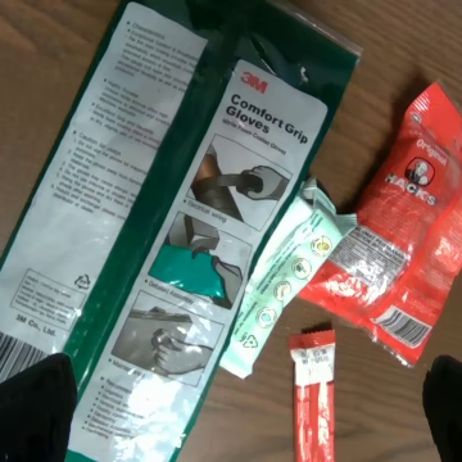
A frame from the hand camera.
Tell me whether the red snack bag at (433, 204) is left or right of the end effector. Right, no doubt.
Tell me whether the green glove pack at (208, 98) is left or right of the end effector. Left, no doubt.
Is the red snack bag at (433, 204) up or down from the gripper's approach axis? Move down.
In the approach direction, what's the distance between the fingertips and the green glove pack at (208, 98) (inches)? 6.7 in forward.
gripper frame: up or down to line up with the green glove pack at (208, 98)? It's up in the gripper's frame.
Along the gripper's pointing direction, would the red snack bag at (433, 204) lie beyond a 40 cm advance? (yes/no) No
